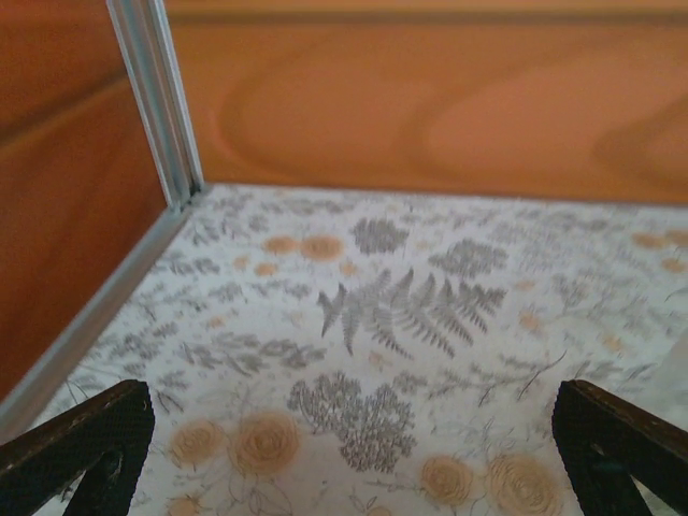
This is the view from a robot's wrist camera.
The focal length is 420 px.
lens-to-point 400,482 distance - 23.0 centimeters
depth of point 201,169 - 54.7 centimeters
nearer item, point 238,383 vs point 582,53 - point 238,383
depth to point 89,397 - 27.6 centimeters
